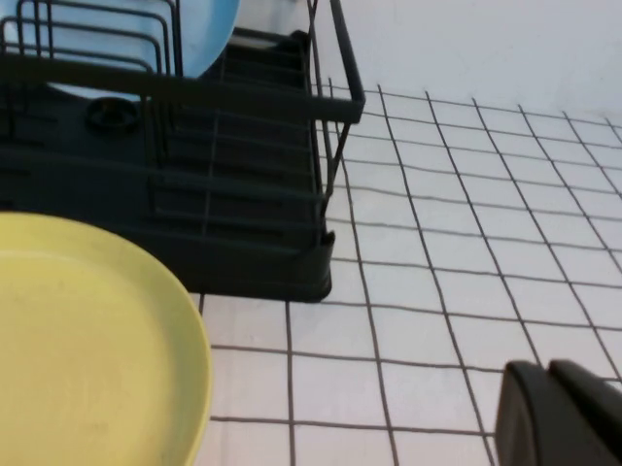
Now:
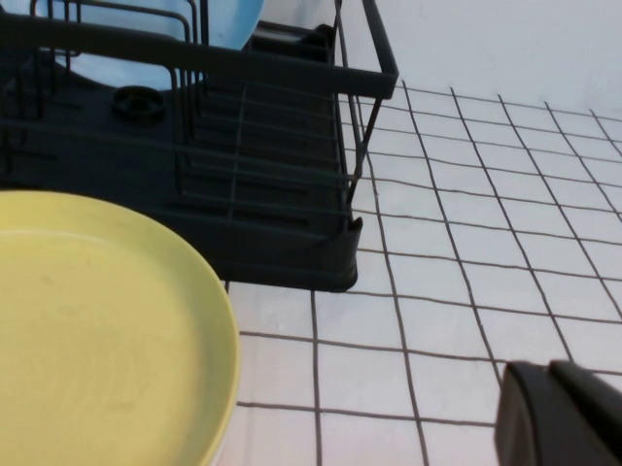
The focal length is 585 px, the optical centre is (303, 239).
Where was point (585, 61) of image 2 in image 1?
[557, 65]
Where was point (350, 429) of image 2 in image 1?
[323, 441]
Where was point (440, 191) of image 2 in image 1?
[414, 198]
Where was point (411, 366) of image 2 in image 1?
[384, 375]
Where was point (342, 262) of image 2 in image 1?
[316, 274]
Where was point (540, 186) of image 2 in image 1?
[512, 191]
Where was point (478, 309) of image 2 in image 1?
[450, 316]
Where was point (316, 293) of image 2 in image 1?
[291, 304]
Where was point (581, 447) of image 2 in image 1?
on the gripper
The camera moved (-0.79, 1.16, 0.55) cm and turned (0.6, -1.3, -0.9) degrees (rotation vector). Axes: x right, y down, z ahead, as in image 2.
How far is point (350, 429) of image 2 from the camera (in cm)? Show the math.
In image 1: (323, 441)
Lens distortion: small
With the camera's turn undone = (323, 441) rotated by (-0.6, 1.3, 0.9) degrees = (333, 448)
Disparity in y = 448 - 429 = 19 px
Pixels from centre = 448 - 239 = 209 px
Depth = (focal length * move down - pixels from centre * move ahead) / disparity = (585 * 1.16 - 209 * 0.55) / 19 = (678.6 - 114.95) / 19 = 563.65 / 19 = 29.7 cm
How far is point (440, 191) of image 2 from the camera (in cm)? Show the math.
In image 1: (414, 198)
Lens distortion: small
With the camera's turn undone = (414, 198) rotated by (-0.6, 1.3, 0.9) degrees = (428, 206)
Disparity in y = 206 - 191 = 15 px
Pixels from centre = 206 - 239 = -33 px
Depth = (focal length * move down - pixels from centre * move ahead) / disparity = (585 * 1.16 - (-33) * 0.55) / 15 = (678.6 - (-18.15)) / 15 = 696.75 / 15 = 46.5 cm
